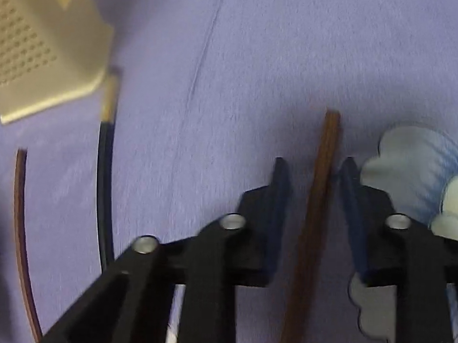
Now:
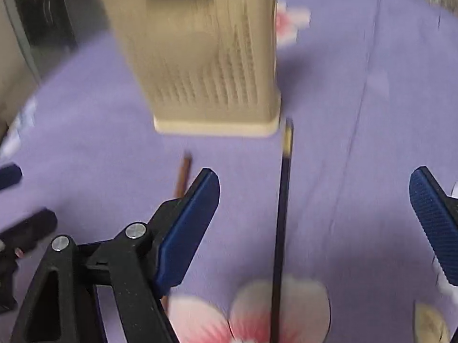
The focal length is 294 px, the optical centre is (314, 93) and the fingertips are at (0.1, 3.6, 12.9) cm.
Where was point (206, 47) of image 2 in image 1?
out of view
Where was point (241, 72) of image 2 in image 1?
[14, 27]
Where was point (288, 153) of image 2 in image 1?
[108, 114]
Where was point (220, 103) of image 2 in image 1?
[24, 73]
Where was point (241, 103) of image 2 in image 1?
[41, 64]
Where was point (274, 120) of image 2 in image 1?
[99, 67]
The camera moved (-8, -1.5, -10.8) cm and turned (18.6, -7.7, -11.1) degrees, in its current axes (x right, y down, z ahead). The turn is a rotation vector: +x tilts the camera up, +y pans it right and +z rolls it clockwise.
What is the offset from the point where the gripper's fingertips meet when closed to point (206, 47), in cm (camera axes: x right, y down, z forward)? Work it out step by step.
Same point in image 1: out of view, so can't triangulate
Depth ≈ 20.9 cm
Right of the camera ≈ -8.1 cm
Down from the camera ≈ -3.4 cm
From the fingertips = (right, down, depth) - fingertips = (-8.1, -3.4, 20.9) - (0.1, 3.6, 12.9) = (-8.2, -7.0, 8.0) cm
Would the fingertips close on that exact spot? no
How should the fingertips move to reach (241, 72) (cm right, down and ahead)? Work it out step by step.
Same point in image 1: (14, 27)
Lens distortion: too large to triangulate
Depth ≈ 22.8 cm
Right of the camera = (x - centre x) × depth / focal length = (241 - 314) × 22.8 / 294 = -5.7 cm
Down from the camera = (y - centre y) × depth / focal length = (72 - 93) × 22.8 / 294 = -1.6 cm
From the fingertips = (right, down, depth) - fingertips = (-5.7, -1.6, 22.8) - (0.1, 3.6, 12.9) = (-5.8, -5.2, 9.9) cm
Would the fingertips close on that exact spot? no
